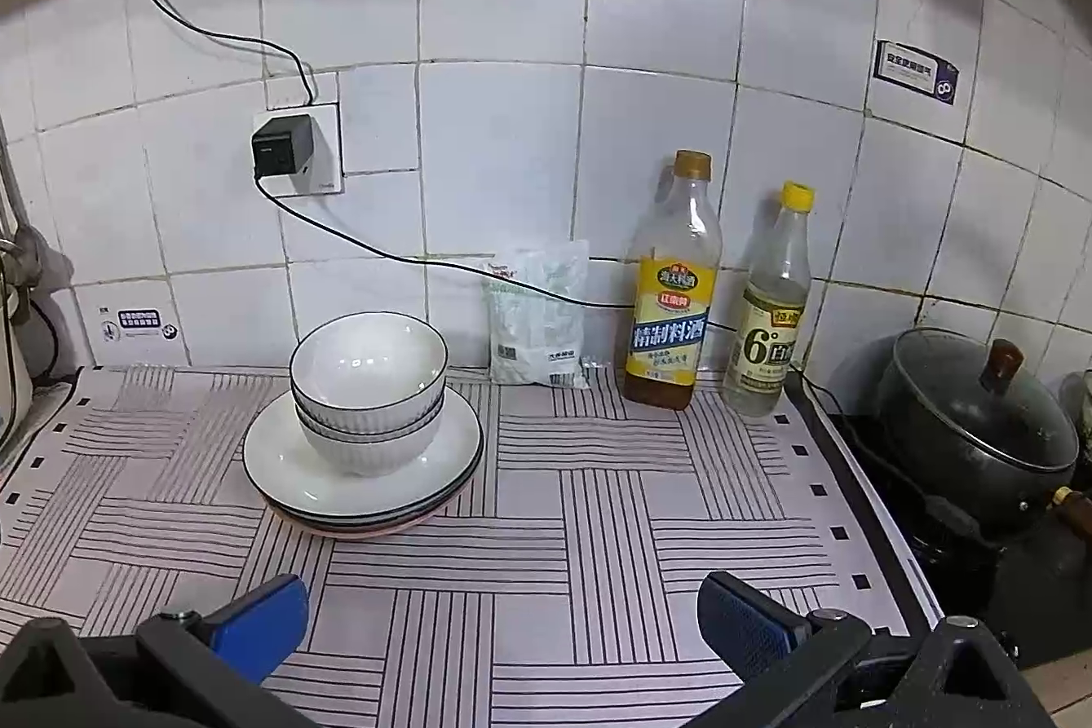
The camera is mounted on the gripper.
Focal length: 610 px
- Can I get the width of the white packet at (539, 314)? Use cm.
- about 9.5 centimetres
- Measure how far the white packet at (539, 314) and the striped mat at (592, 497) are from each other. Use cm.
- about 18.8 centimetres
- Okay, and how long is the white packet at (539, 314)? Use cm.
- about 13.5 centimetres
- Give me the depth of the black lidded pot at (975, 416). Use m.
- about 0.477 metres
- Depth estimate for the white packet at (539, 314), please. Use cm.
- about 57.8 centimetres
